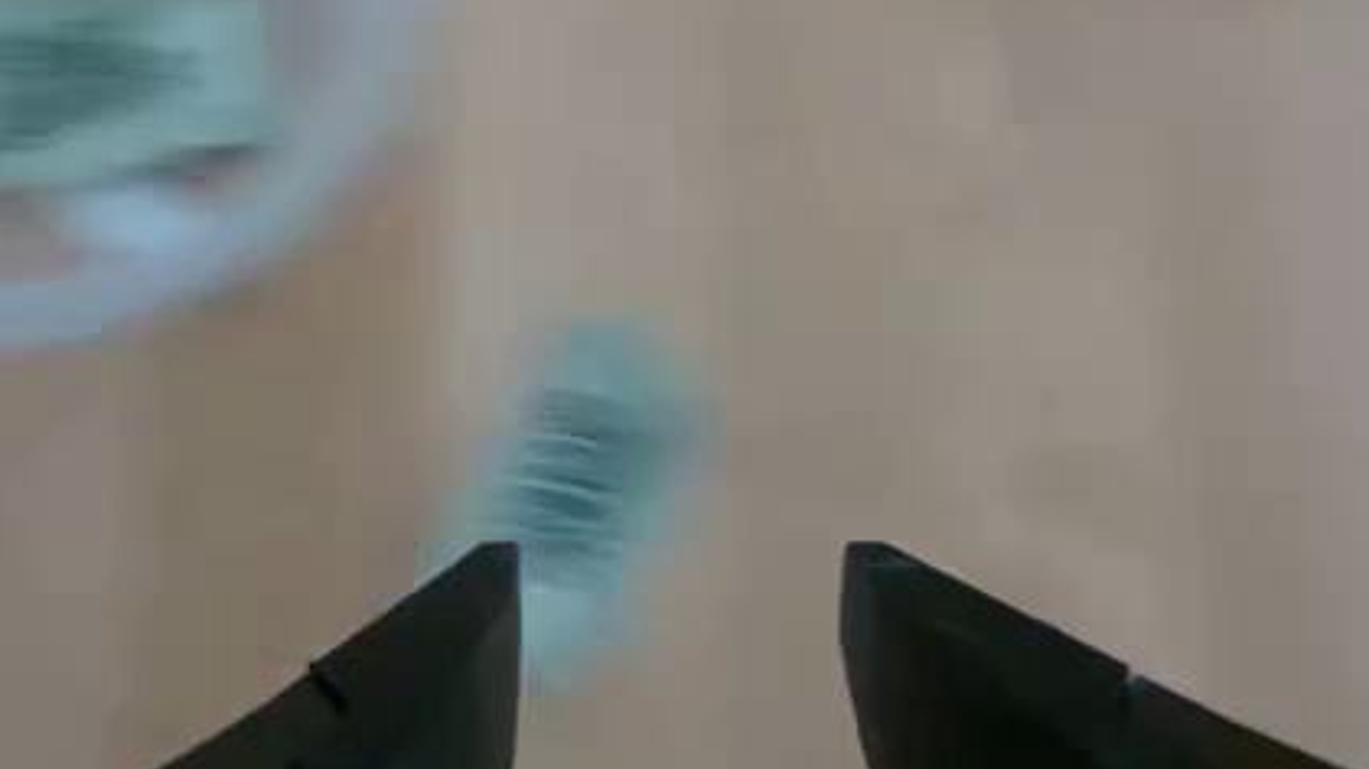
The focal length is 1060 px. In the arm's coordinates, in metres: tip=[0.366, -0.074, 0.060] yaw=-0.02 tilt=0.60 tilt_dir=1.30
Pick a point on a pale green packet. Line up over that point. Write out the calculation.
Pale green packet: pixel (575, 490)
Spot straight below the gripper: (568, 604)
Error right in the image ~ 0.001 m
Error up in the image ~ 0.019 m
Image right, in the arm's axes = (cos(yaw), sin(yaw)) = (cos(-0.02), sin(-0.02)) = (1.000, -0.020)
Image up, in the arm's axes = (-sin(yaw), cos(yaw)) = (0.020, 1.000)
Move = error right * image right + error up * image up = 0.001 * (1.000, -0.020) + 0.019 * (0.020, 1.000) = (0.001, 0.019) m
New position = tip + move = (0.366, -0.074) + (0.001, 0.019) = (0.367, -0.055) m
Distance to move = sqrt(0.001**2 + 0.019**2) = 0.019 m
Lined up before the move (within 0.02 m)? 0.019 < 0.02, so yes
